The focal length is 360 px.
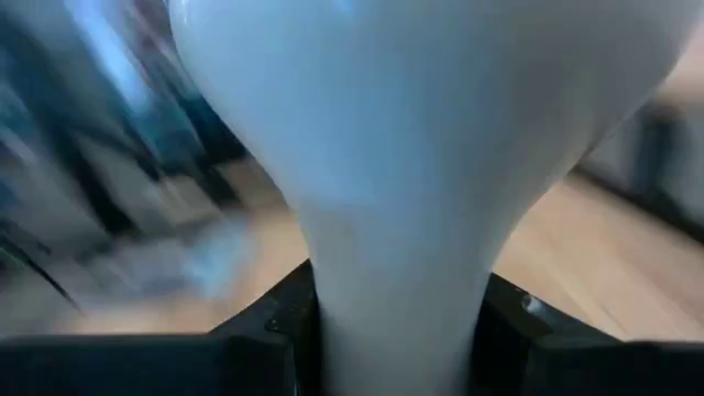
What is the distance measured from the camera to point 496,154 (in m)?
0.054

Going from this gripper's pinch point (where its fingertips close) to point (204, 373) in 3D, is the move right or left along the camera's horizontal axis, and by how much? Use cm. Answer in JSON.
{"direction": "left", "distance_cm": 2.5}

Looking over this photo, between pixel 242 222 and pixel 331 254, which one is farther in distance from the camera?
pixel 242 222

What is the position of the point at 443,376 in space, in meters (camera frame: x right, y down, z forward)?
(0.018, 0.036, 0.071)

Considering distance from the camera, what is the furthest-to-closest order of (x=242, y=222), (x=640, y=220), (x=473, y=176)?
(x=242, y=222) → (x=640, y=220) → (x=473, y=176)

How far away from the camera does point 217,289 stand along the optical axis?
16.48 inches

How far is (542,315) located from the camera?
66 millimetres

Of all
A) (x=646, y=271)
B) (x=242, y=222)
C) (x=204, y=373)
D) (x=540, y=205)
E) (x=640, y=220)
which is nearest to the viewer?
(x=204, y=373)

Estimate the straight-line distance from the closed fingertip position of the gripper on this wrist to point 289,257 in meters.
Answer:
0.352

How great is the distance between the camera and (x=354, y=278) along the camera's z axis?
0.066m

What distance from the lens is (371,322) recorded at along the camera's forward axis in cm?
6.7

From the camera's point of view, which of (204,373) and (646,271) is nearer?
(204,373)

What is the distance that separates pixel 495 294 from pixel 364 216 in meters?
0.036

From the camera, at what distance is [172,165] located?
56.9 cm

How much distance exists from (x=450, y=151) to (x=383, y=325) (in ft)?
0.114

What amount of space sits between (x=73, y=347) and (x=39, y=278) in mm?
704

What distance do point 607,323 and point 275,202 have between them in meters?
0.462

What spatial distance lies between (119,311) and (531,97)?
1.650 feet

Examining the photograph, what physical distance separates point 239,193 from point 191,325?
27.6cm

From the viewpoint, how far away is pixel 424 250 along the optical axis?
61 millimetres

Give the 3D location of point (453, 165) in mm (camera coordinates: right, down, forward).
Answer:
(15, -5, 55)

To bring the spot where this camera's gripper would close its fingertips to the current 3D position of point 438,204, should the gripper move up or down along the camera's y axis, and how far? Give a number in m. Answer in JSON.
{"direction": "up", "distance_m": 0.017}

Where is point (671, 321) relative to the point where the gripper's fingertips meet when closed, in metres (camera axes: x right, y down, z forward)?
(0.220, 0.072, 0.149)

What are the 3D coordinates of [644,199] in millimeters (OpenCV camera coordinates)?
(314, 3, 385)

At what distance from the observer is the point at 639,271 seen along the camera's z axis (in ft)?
1.002

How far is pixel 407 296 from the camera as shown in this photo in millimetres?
64
